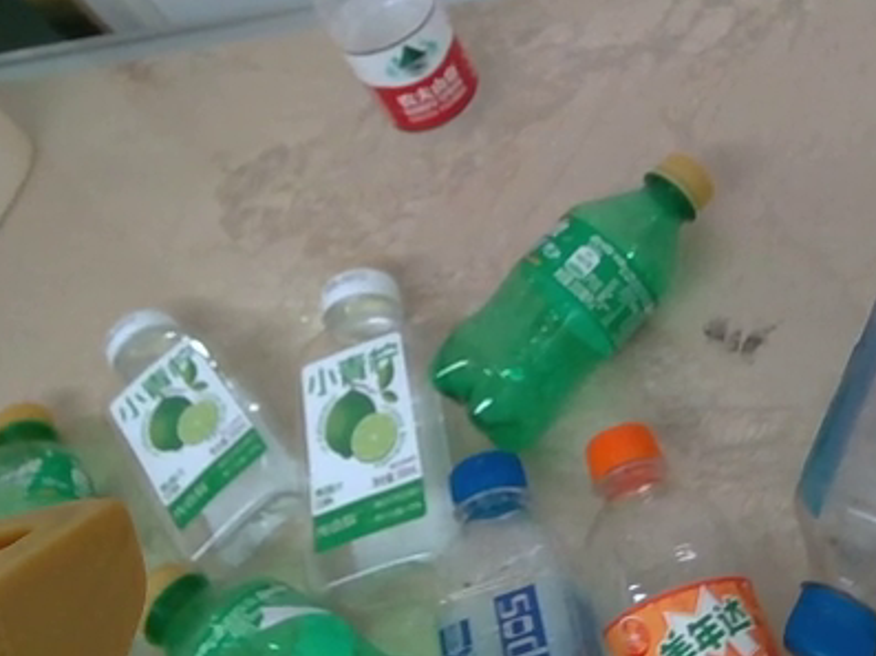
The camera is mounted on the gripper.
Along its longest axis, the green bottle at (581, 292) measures 157 mm.
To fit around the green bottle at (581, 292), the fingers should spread 58 mm.
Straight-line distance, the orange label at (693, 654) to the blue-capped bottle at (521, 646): 61 mm.
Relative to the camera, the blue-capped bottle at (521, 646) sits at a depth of 303 mm.
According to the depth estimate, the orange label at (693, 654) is 282 mm from the camera.
